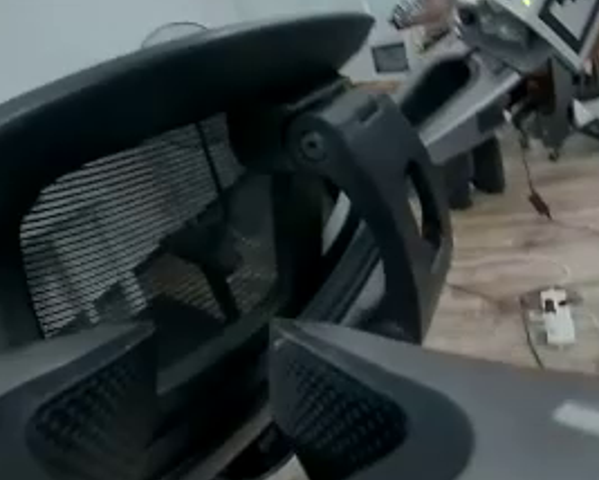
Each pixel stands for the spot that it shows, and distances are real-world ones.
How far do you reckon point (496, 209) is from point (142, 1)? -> approx. 9.0 feet
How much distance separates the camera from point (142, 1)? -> approx. 6.2 feet
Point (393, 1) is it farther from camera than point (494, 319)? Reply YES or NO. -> YES
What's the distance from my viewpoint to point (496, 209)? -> approx. 5.9 feet
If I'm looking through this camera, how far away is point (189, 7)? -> approx. 7.9 feet
